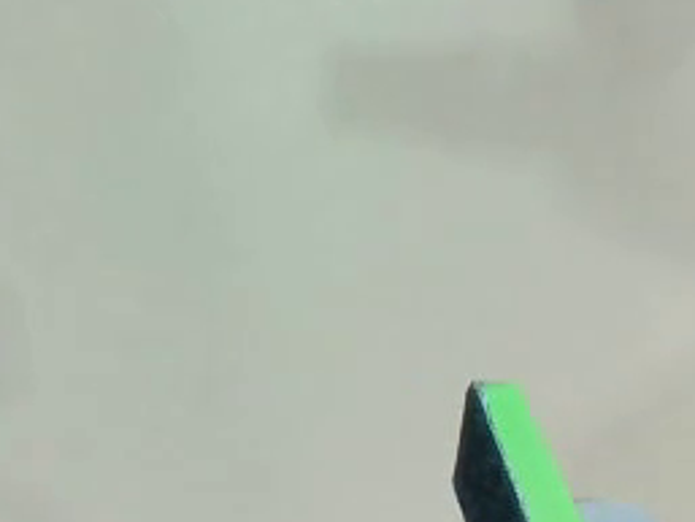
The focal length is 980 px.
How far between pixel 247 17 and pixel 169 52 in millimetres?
32

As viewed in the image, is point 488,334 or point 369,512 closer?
point 488,334

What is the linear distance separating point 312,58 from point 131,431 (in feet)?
0.560

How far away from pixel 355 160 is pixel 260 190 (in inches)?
1.43

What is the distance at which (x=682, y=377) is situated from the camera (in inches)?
13.90

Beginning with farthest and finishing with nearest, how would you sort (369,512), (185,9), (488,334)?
(369,512) → (488,334) → (185,9)

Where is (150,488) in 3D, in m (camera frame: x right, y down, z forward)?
(-0.080, 0.097, 0.401)

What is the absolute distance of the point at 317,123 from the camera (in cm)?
34.0

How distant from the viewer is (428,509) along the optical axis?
0.385 meters

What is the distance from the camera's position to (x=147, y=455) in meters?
0.396

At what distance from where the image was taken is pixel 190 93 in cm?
34.2

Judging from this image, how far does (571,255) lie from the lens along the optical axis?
0.343 metres

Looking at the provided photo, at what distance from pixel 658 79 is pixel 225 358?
7.44 inches

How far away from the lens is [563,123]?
328mm

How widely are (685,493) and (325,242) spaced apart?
6.89 inches

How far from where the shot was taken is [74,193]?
0.361 m

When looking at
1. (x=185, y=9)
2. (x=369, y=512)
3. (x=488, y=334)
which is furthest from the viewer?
(x=369, y=512)

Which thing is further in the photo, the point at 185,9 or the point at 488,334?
the point at 488,334

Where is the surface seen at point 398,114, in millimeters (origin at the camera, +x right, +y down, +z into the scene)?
(18, -50, 335)

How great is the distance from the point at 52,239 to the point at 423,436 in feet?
0.533

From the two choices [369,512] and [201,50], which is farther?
[369,512]

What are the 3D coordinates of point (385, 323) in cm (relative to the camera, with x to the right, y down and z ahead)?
(1.4, 2.3, 36.1)

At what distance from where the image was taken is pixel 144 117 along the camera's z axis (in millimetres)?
348
